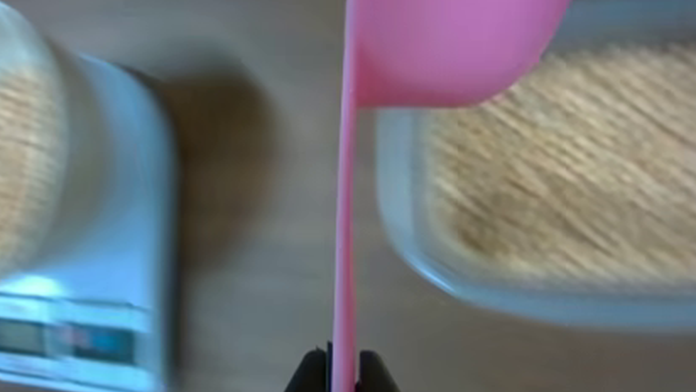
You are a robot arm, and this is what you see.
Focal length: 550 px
- Ranking the point at (627, 337) and the point at (108, 178) by distance from the camera, which comes out farther? Reply in plain English.
- The point at (108, 178) is the more distant one.
- Where along the depth axis is the point at (279, 157), counting from the camera in mm? Reply in plain English.
- Maybe 327 mm.
- What's the straight distance from the point at (108, 178) over to the point at (627, 337) in mm? Reply in plain English.
- It's about 282 mm.
- Please report the distance between the lens and the point at (407, 134). I need it in mm. Reply in plain English.
- That's 229 mm.
- Find the depth of the point at (450, 141). I need it in mm. Reply in plain English.
- The depth is 257 mm.
